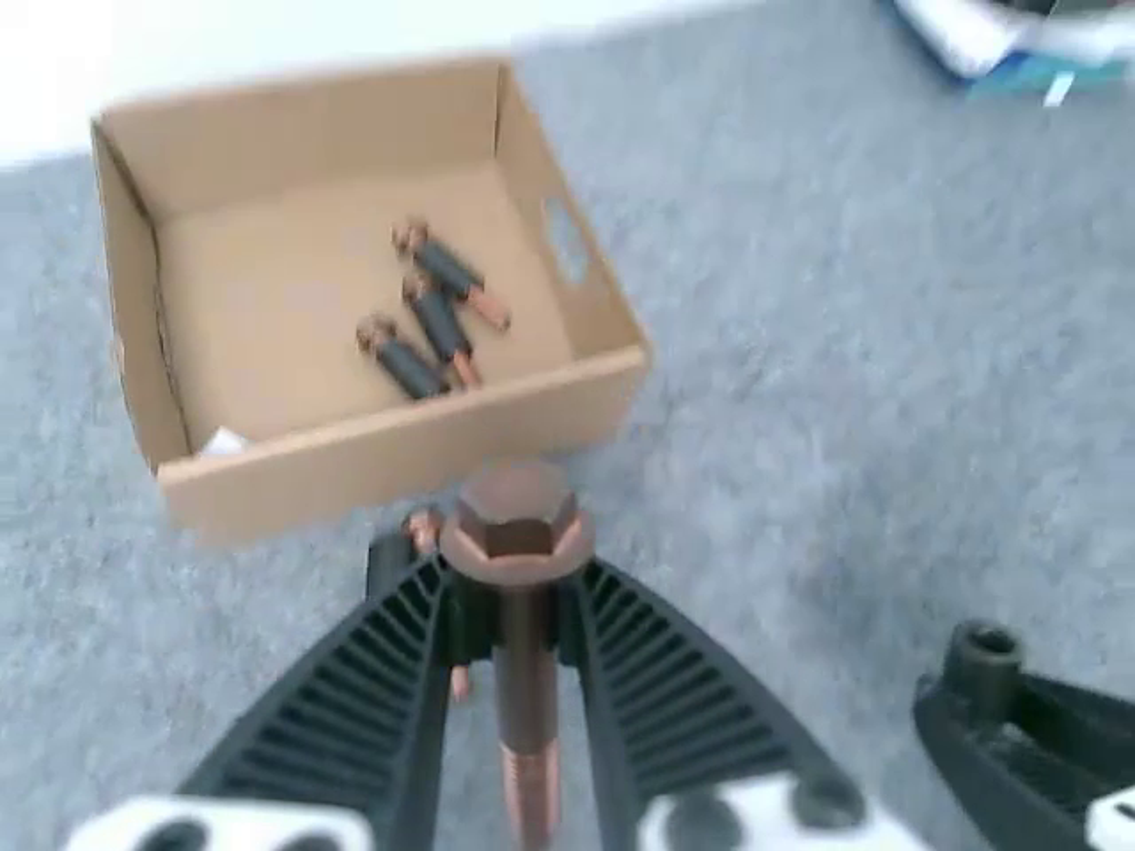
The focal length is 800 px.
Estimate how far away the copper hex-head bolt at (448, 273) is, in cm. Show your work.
Physical size: about 7.5 cm
Edge pixels: (399, 227), (508, 329)
Size in pixels = sqrt((508 - 399)^2 + (329 - 227)^2) = 149 px
Distance from the camera = focal length * physical size / size in pixels = 800 * 7.5 / 149 = 40.3 cm
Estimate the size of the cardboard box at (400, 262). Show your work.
Physical size: about 20.0 cm
Edge pixels: (115, 341), (579, 214)
Size in pixels = sqrt((579 - 115)^2 + (341 - 214)^2) = 481 px
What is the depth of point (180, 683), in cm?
30.2
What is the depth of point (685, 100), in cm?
50.1
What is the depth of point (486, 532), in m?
0.11
